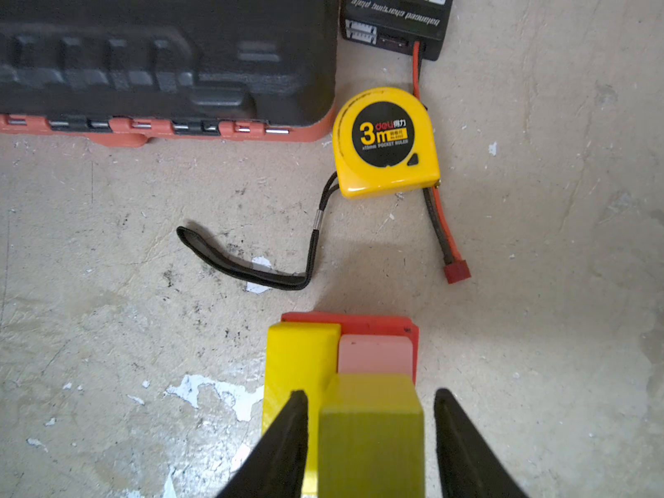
does the yellow bar at (302,358) sit more than 10 mm away from the gripper's straight-ahead line?
yes

From the gripper's fingertips, is the yellow tape measure at (386,142) farther than 300 mm away in a straight line?
no

To reach the yellow tape measure at (386,142), which vertical direction in the picture must the pink block at (374,353) travel?
up

